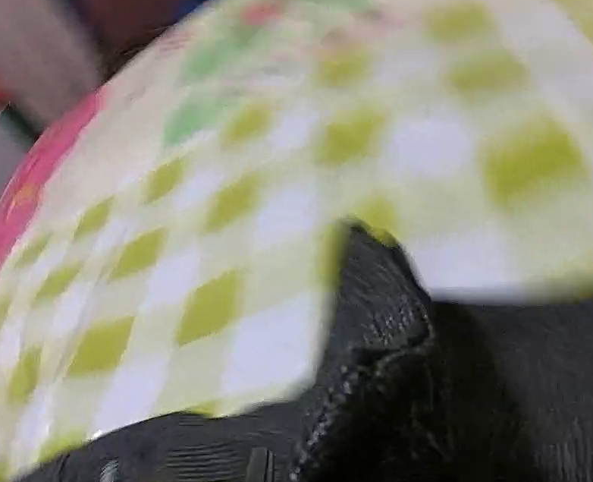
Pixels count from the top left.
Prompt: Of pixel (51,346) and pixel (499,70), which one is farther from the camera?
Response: Pixel (51,346) is further.

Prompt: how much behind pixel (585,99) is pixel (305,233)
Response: Around 0.066 m, I think.

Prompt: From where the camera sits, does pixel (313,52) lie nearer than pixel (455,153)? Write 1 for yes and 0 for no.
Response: 0

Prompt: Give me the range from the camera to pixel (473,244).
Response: About 0.263 m from the camera.

